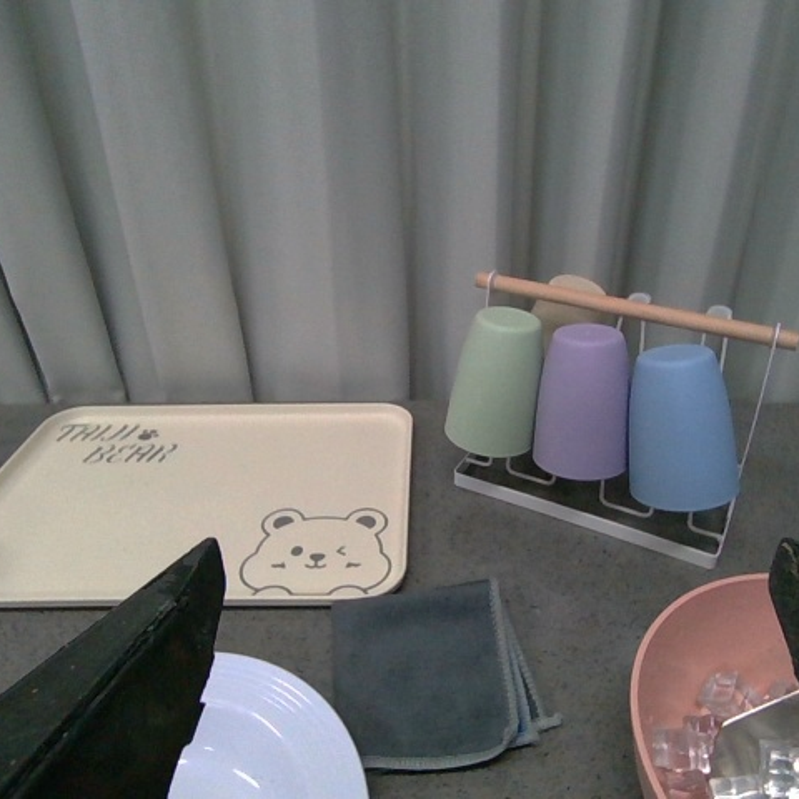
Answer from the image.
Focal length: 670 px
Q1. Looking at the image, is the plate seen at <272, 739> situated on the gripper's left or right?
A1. left

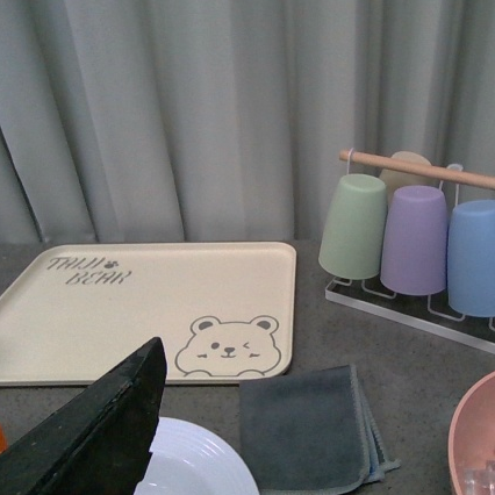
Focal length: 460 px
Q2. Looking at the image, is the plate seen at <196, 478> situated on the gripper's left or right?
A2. left

